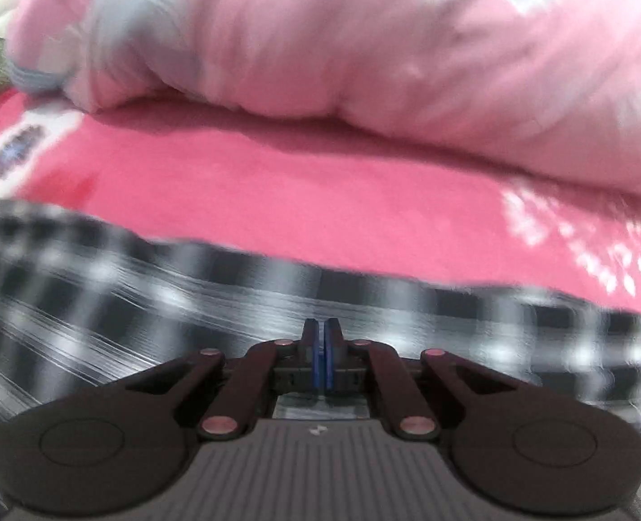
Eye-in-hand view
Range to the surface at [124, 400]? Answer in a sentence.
From the viewpoint of this photo, the surface at [124, 400] is 2.4 inches away.
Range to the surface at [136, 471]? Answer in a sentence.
From the viewpoint of this photo, the surface at [136, 471] is 1.7 inches away.
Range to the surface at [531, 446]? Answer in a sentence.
From the viewpoint of this photo, the surface at [531, 446] is 1.8 inches away.
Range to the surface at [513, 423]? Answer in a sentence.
From the viewpoint of this photo, the surface at [513, 423] is 2.1 inches away.
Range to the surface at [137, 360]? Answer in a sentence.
From the viewpoint of this photo, the surface at [137, 360] is 6.4 inches away.
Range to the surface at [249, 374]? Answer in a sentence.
From the viewpoint of this photo, the surface at [249, 374] is 3.2 inches away.
